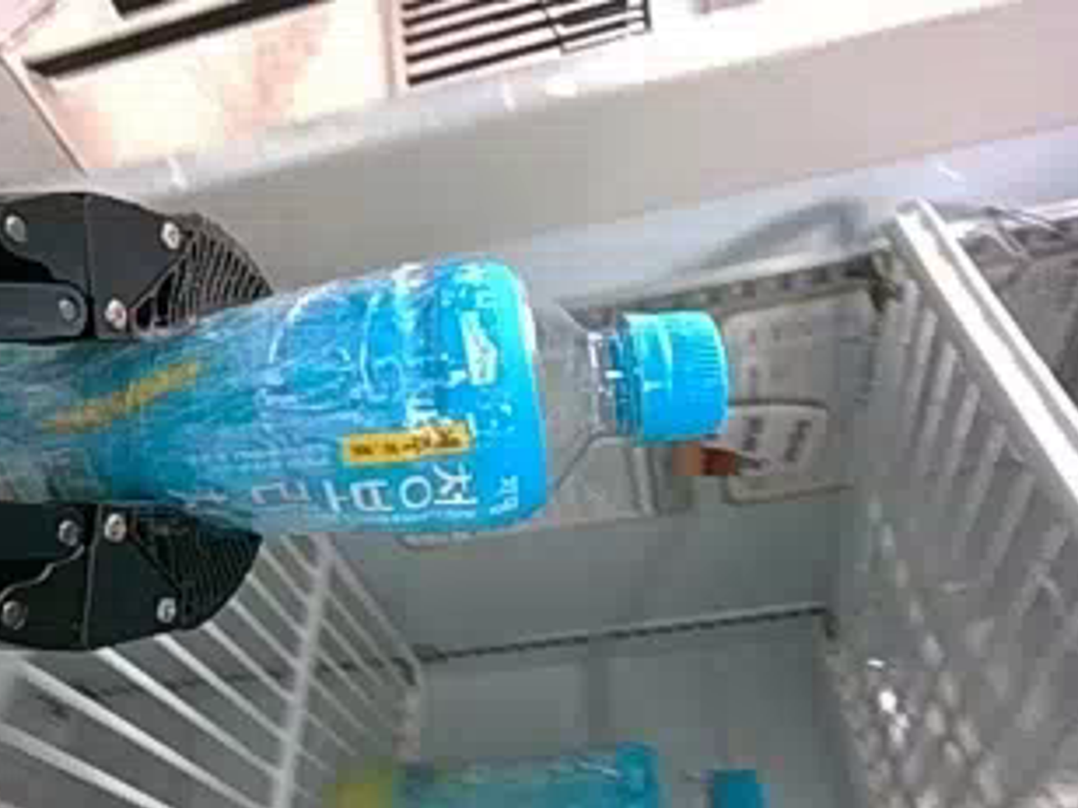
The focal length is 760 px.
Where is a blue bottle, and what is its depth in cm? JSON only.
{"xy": [393, 400], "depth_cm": 11.1}
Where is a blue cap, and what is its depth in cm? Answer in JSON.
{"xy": [673, 365], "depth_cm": 11.9}
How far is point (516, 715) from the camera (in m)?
0.523
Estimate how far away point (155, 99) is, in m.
1.303
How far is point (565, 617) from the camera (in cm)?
49.6
